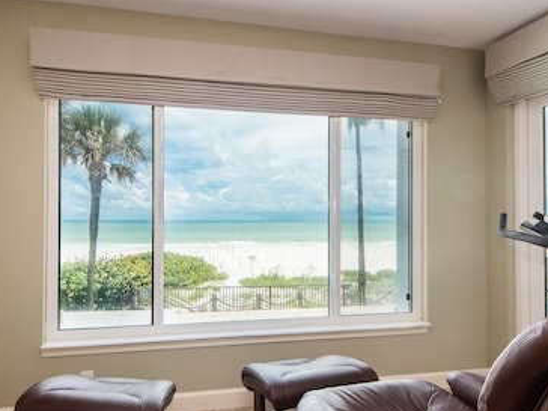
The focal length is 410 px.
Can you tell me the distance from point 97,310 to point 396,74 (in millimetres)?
2583

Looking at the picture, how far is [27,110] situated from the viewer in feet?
7.59

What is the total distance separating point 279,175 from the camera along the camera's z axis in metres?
2.93

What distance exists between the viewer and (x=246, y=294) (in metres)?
2.89

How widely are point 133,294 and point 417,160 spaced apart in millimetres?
2238

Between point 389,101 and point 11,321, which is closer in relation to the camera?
point 11,321

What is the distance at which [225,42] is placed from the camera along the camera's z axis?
266 cm

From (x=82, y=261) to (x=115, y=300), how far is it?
0.33 m

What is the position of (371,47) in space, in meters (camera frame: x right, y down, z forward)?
(0.68, -1.13, 3.02)

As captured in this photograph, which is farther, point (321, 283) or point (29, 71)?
point (321, 283)

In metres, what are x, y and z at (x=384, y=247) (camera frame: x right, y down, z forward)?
(0.81, 0.31, 3.19)

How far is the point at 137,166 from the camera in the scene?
259 cm

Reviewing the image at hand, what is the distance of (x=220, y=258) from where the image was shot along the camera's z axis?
111 inches

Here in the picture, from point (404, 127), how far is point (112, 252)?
228 centimetres

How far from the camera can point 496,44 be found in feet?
10.1

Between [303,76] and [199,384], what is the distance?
213 centimetres

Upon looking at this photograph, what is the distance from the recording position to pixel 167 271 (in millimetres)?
2677

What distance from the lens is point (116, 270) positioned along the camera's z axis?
2563mm

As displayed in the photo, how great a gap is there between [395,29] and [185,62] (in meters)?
1.46

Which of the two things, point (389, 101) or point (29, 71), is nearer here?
point (29, 71)

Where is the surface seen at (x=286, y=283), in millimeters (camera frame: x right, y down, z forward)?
(77, 557, 2977)
